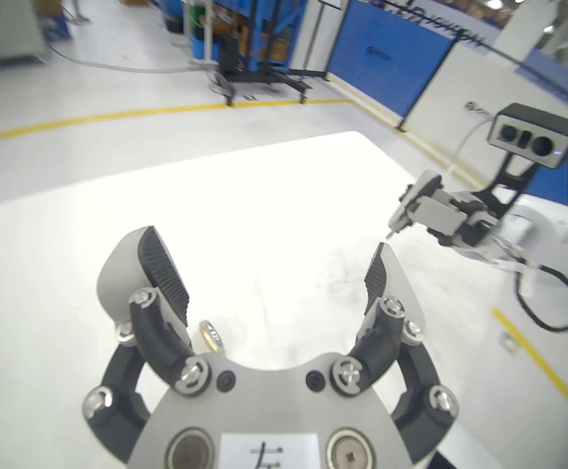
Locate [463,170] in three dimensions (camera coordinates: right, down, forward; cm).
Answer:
(235.9, -81.1, 254.2)

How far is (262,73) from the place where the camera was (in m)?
2.351

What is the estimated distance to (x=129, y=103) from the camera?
1631 mm

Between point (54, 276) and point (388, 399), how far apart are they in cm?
45.0

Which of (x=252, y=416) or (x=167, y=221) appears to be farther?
(x=167, y=221)

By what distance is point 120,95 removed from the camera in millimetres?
1660

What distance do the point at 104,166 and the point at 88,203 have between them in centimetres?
123.5

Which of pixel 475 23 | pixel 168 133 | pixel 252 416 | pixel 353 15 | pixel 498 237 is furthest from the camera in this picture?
pixel 353 15

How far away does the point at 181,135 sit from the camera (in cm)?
156.7

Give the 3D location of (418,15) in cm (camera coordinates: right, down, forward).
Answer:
(163.3, -252.0, 217.5)

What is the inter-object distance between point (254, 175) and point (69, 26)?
12.914ft

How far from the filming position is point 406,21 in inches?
89.90

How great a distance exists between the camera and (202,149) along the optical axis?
1546 millimetres

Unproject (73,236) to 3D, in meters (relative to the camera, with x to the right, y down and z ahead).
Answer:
(-0.273, 0.002, 0.272)

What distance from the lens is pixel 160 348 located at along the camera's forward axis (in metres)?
0.066

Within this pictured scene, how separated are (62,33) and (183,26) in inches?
64.72

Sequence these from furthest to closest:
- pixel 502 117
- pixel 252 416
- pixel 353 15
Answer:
pixel 353 15 > pixel 502 117 > pixel 252 416

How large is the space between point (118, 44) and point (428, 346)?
11.981ft

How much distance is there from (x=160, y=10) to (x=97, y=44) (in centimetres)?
224.5

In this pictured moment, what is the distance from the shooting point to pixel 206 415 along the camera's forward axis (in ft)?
0.172

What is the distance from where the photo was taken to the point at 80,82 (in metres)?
1.624

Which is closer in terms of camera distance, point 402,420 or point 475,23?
point 402,420

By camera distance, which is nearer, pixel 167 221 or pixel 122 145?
pixel 167 221
